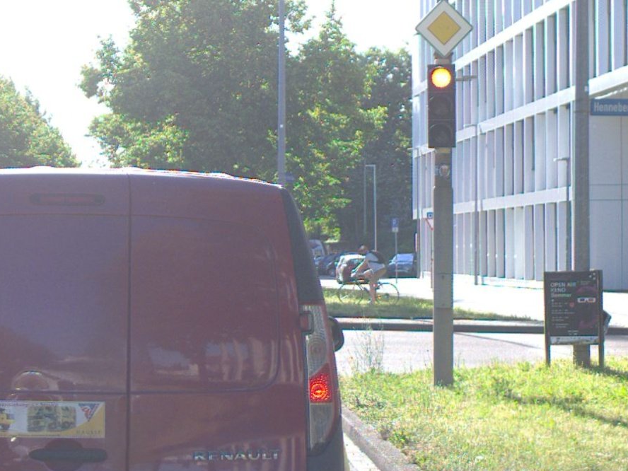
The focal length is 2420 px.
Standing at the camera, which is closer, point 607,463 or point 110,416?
point 110,416

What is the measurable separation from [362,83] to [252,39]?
11.1 ft

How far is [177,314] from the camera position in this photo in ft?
24.6

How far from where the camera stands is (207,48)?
6966 cm

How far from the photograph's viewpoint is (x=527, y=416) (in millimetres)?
19499

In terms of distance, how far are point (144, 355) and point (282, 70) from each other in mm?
58926

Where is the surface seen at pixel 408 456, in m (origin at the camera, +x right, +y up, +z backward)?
(0.65, -1.52, -16.82)

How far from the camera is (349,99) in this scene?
223ft

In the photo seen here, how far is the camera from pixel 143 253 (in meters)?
7.51

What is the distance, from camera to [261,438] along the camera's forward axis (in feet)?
24.5

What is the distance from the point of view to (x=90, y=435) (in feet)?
24.3

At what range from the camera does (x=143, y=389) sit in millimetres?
7468

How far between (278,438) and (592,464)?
8.19 m

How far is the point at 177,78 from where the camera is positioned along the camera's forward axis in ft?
217

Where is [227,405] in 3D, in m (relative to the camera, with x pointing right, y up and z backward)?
(-0.27, -0.52, -7.51)

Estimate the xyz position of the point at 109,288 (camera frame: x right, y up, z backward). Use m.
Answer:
(-0.63, -0.16, -7.47)

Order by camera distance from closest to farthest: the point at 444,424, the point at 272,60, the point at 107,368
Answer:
1. the point at 107,368
2. the point at 444,424
3. the point at 272,60

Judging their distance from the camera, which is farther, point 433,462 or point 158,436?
point 433,462

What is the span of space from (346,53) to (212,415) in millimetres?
59268

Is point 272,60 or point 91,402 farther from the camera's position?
point 272,60

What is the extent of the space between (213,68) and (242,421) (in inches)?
2362

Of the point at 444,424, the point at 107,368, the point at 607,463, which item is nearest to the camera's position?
the point at 107,368

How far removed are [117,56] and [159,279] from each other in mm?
62528
